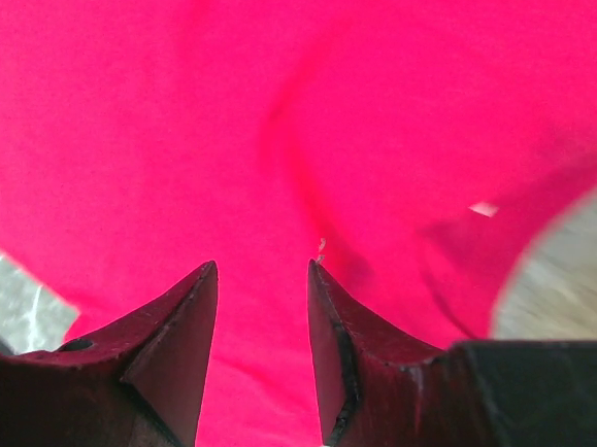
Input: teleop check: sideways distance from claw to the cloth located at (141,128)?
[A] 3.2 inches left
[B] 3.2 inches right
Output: A
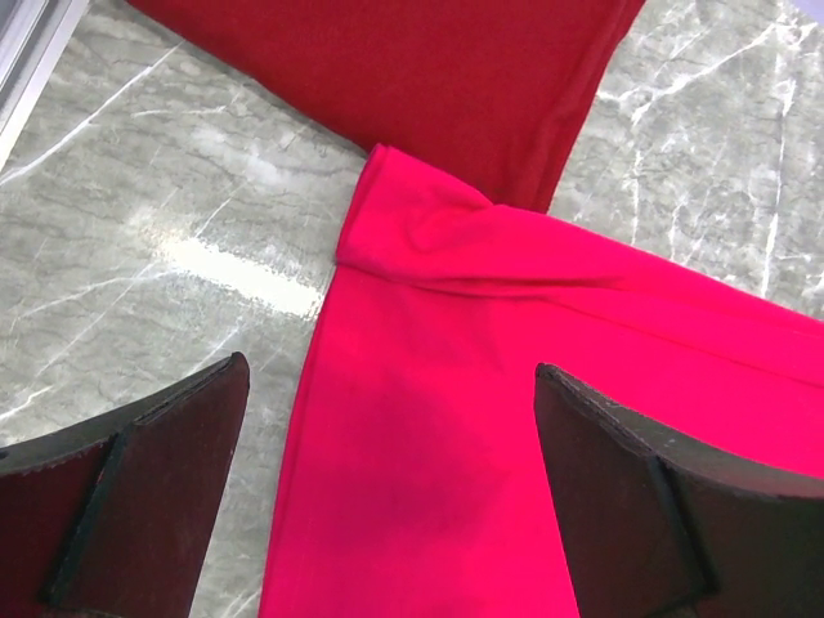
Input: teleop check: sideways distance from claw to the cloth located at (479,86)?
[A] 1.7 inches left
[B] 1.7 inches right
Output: B
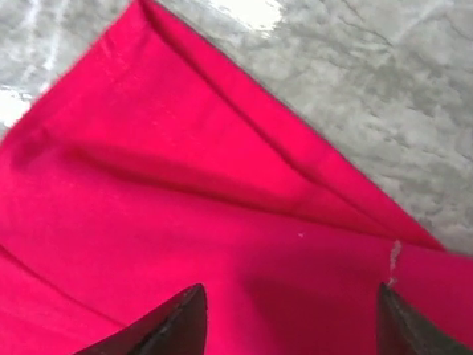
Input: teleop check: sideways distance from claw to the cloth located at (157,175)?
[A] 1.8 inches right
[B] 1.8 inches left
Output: B
